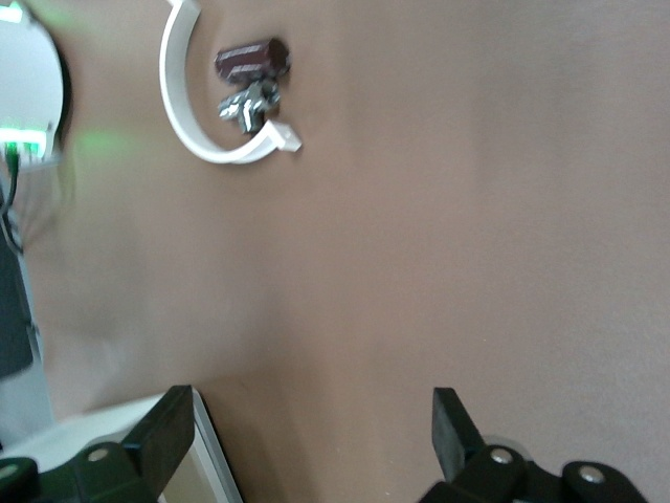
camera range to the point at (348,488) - 15.6 inches
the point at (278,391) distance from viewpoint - 16.6 inches
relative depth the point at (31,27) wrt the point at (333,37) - 7.6 inches
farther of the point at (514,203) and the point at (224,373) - the point at (224,373)
